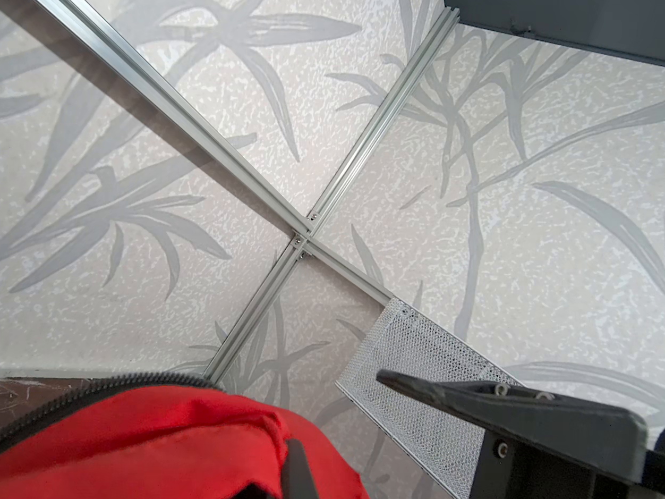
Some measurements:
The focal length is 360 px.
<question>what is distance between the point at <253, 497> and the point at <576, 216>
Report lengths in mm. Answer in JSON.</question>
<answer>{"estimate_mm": 758}</answer>
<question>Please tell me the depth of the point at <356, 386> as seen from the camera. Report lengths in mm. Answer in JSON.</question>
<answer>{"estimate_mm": 618}</answer>
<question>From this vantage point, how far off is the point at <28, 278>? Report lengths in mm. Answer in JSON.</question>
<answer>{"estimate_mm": 398}</answer>
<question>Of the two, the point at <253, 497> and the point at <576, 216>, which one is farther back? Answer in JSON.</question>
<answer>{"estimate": "point at <576, 216>"}</answer>
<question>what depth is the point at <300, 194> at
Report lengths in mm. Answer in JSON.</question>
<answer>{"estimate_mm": 769}</answer>
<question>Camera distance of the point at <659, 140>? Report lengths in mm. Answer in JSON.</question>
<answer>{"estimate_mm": 686}</answer>
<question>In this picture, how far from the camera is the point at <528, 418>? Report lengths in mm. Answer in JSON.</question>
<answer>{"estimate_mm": 130}</answer>
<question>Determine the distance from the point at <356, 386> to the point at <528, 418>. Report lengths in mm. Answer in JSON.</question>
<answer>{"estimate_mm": 516}</answer>
